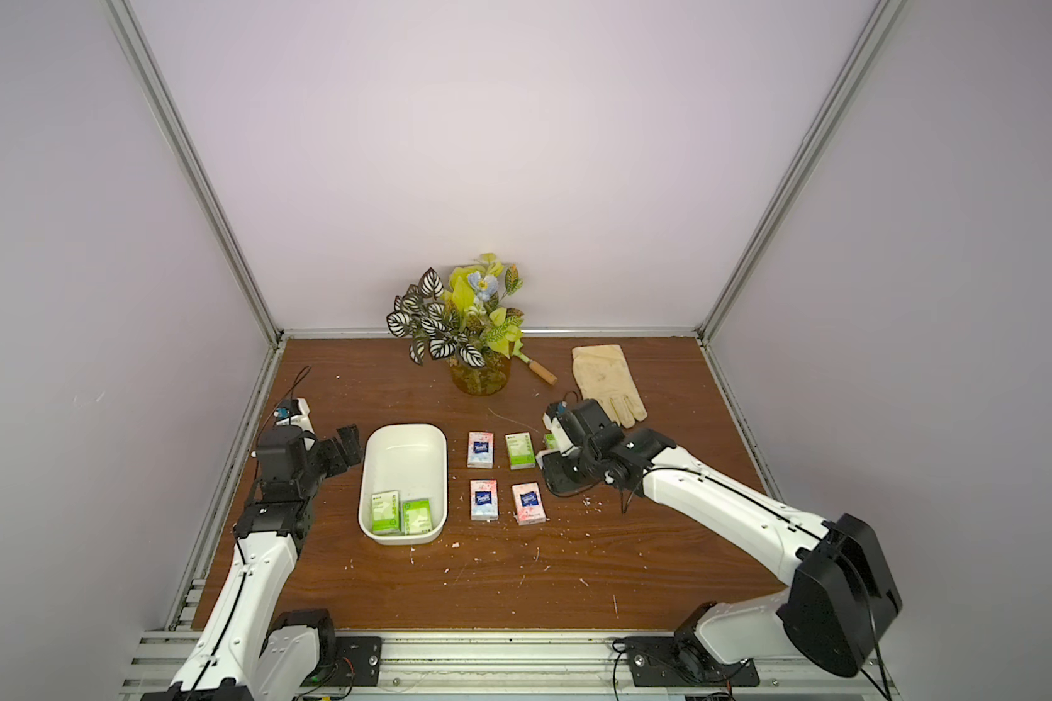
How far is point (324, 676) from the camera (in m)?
0.72
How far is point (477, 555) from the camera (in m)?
0.86
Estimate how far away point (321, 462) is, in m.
0.73
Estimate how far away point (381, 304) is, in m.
0.94
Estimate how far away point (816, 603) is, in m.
0.41
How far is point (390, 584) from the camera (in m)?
0.83
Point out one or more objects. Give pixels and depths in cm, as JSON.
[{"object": "wooden handled tool", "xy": [543, 374], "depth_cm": 112.8}, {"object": "artificial plant in glass vase", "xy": [466, 320], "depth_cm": 94.5}]
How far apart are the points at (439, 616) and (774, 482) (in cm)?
77.9
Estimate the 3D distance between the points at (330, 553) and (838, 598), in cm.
76.3
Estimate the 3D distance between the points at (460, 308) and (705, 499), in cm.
60.4
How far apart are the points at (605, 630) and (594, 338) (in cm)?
71.0
